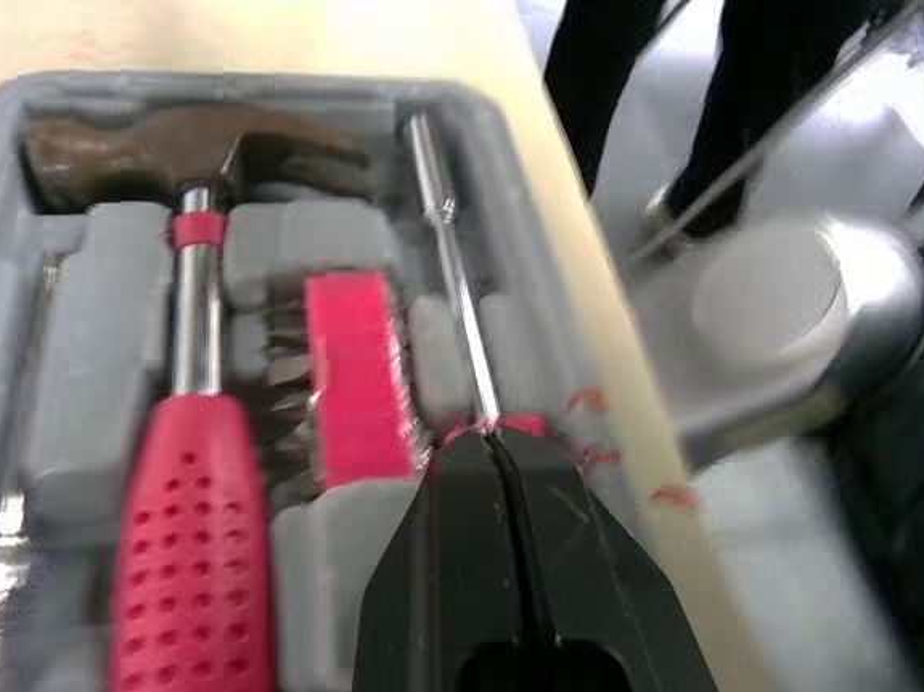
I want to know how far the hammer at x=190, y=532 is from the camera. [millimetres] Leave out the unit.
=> 95
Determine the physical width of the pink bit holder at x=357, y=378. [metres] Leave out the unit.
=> 0.017
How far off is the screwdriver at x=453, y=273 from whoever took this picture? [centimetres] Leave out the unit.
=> 12.9
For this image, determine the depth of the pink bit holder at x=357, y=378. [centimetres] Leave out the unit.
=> 11.2
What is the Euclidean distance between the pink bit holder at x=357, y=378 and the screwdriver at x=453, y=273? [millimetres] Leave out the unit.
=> 33
